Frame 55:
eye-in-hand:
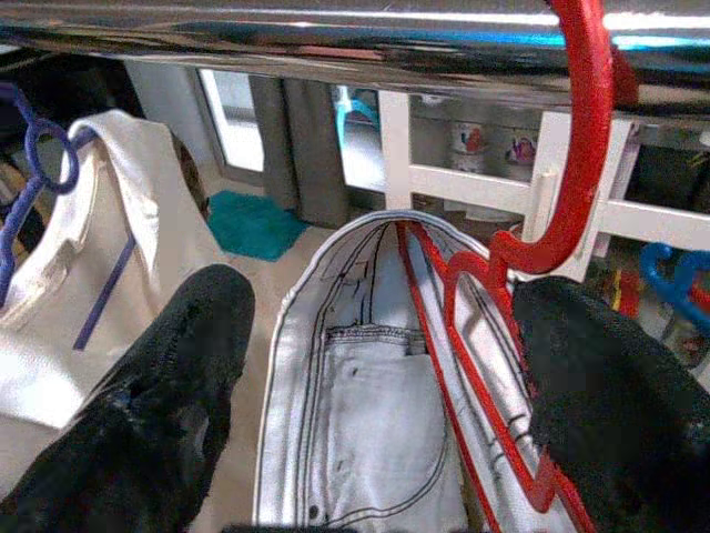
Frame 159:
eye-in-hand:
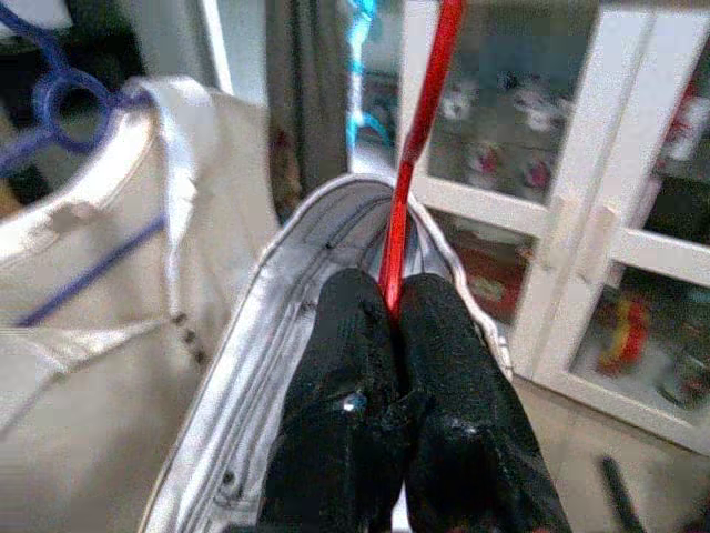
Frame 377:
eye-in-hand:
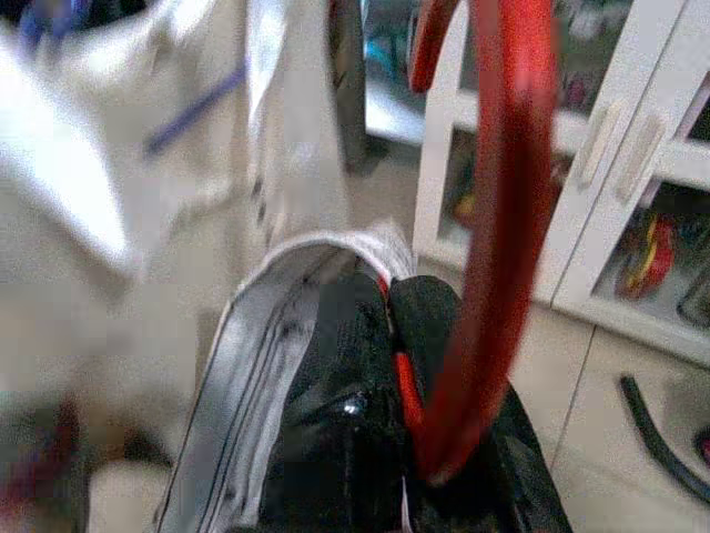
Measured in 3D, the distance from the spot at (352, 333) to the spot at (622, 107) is 80.2 centimeters.
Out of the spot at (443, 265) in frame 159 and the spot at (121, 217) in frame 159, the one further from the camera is the spot at (121, 217) in frame 159.
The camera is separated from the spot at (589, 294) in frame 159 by 81.6 centimeters.
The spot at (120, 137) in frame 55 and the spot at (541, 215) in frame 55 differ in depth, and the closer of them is the spot at (120, 137) in frame 55.
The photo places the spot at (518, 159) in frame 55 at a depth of 92.0 centimeters.
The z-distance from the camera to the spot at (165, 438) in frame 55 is 6.3 centimeters.
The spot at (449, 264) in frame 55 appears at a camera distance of 15.3 centimeters.
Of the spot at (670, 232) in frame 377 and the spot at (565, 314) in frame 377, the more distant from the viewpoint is the spot at (565, 314) in frame 377.
